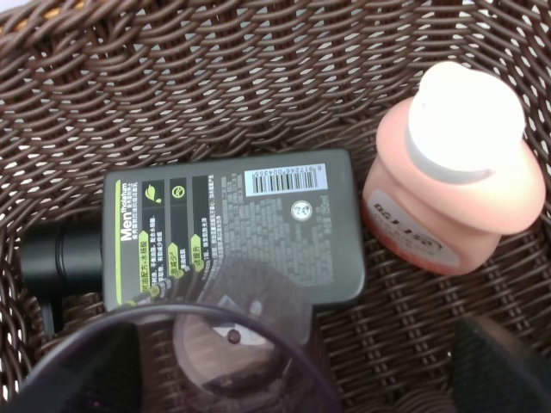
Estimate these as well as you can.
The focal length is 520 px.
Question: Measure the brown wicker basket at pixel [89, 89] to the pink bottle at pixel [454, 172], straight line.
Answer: 5.7 in

